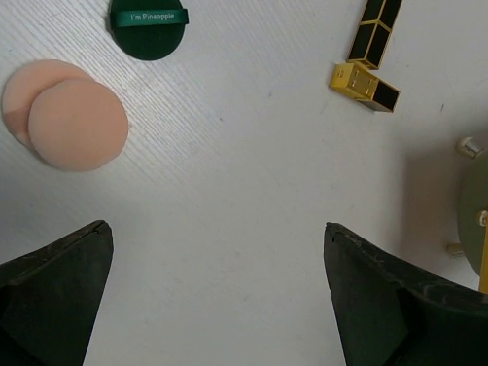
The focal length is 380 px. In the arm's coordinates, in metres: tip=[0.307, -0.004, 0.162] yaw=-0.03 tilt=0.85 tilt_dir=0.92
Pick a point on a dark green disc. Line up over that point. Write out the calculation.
Dark green disc: pixel (145, 42)
Going straight down, the gripper lands at: (107, 171)
Offset right in the image: about 0.028 m
Offset up in the image: about 0.088 m
Image right, in the arm's axes = (cos(yaw), sin(yaw)) = (cos(-0.03), sin(-0.03)) = (1.000, -0.030)
Image up, in the arm's axes = (-sin(yaw), cos(yaw)) = (0.030, 1.000)
Move = offset right * image right + offset up * image up = 0.028 * (1.000, -0.030) + 0.088 * (0.030, 1.000) = (0.031, 0.087) m
New position = tip + move = (0.307, -0.004) + (0.031, 0.087) = (0.338, 0.083) m
Length of the move = sqrt(0.031^2 + 0.087^2) = 0.092 m
Already lined up (within 0.02 m)? 0.092 >= 0.02, so no
